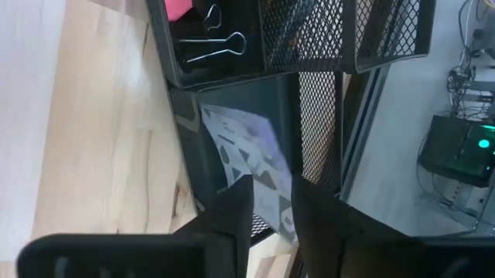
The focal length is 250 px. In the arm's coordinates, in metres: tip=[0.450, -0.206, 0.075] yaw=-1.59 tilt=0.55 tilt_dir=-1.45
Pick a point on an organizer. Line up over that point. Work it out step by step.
Organizer: at (349, 35)
Spot straight below the gripper: (203, 138)
Error right in the picture ~ 0.029 m
Error up in the picture ~ 0.060 m
Picture right, in the arm's axes = (cos(yaw), sin(yaw)) = (cos(-1.59), sin(-1.59)) = (-0.019, -1.000)
Picture up, in the arm's axes = (-sin(yaw), cos(yaw)) = (1.000, -0.019)
Move = error right * picture right + error up * picture up = 0.029 * (-0.019, -1.000) + 0.060 * (1.000, -0.019) = (0.059, -0.030) m
New position = tip + move = (0.450, -0.206) + (0.059, -0.030) = (0.509, -0.236) m
Length of the move = sqrt(0.059**2 + (-0.030)**2) = 0.066 m
Lined up to begin with (within 0.02 m)? 0.066 >= 0.02, so no
